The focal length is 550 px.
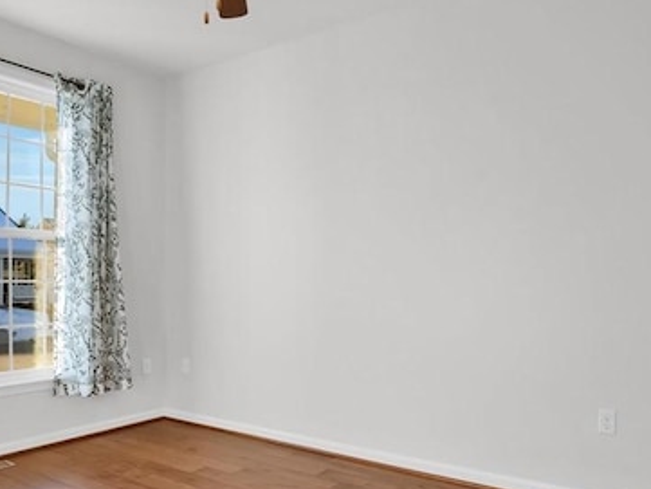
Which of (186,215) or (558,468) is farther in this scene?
(186,215)

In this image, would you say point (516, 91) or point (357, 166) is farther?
point (357, 166)

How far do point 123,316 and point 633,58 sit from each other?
12.0ft

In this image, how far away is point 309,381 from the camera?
3.68 meters

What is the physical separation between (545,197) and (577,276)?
0.44 meters

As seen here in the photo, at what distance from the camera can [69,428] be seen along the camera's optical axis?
3.94 m

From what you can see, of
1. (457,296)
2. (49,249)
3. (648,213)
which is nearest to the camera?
(648,213)

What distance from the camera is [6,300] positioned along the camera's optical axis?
3795mm

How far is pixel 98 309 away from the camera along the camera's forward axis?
399 centimetres

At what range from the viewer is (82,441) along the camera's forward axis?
3.91m

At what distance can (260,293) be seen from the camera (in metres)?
3.98

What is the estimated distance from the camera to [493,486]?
9.44 ft

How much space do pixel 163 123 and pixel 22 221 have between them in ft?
4.55

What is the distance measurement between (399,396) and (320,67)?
2192 millimetres

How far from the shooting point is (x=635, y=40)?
2.63 meters

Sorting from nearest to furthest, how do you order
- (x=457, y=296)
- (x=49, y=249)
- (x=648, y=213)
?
(x=648, y=213) → (x=457, y=296) → (x=49, y=249)

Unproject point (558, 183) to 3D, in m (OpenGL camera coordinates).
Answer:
(1.20, 0.31, -2.80)

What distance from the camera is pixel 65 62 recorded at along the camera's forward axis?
4.07 metres

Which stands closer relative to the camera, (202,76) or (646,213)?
(646,213)

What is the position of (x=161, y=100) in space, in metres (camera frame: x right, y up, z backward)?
(-1.34, 1.17, -4.73)

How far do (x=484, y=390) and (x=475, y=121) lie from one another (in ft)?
4.90

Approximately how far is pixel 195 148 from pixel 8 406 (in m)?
2.27

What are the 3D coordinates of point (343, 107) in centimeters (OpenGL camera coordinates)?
(13, 87, -362)
